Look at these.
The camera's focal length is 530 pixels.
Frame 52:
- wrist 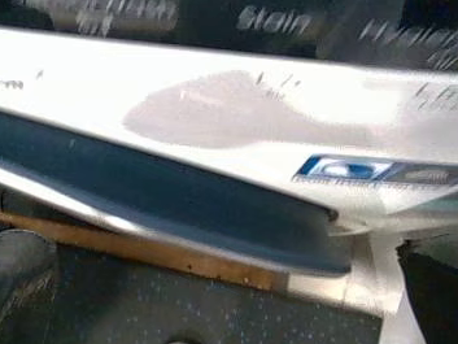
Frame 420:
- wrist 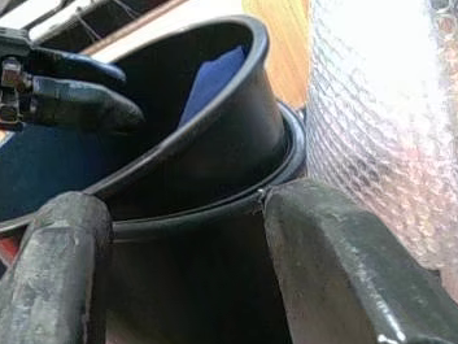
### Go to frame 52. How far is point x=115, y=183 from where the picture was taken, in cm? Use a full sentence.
The camera sees point x=115, y=183 at a depth of 15.2 cm.

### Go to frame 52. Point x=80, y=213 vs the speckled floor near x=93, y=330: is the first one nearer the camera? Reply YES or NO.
YES

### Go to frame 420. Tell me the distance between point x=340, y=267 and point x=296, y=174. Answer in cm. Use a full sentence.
As the crow flies, point x=340, y=267 to point x=296, y=174 is 28.6 cm.

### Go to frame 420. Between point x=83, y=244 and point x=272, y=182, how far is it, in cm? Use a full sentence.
Taking depth into account, point x=272, y=182 and point x=83, y=244 are 27.9 cm apart.

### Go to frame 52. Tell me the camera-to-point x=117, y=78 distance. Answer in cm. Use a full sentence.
The camera is separated from point x=117, y=78 by 11.2 cm.

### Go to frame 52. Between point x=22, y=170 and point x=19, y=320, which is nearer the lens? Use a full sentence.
For point x=19, y=320 versus point x=22, y=170, closer to the camera is point x=19, y=320.

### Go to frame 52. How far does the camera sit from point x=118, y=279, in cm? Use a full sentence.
Looking through the camera, point x=118, y=279 is about 61.9 cm away.

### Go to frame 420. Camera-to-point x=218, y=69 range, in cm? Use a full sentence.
Relative to the camera, point x=218, y=69 sits at a depth of 38.3 cm.

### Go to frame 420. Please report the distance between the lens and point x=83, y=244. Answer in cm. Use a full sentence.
Point x=83, y=244 sits 6.9 cm from the camera.

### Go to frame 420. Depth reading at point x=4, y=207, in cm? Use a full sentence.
The camera is separated from point x=4, y=207 by 47.4 cm.

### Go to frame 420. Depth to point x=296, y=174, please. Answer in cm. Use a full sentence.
Looking through the camera, point x=296, y=174 is about 35.3 cm away.

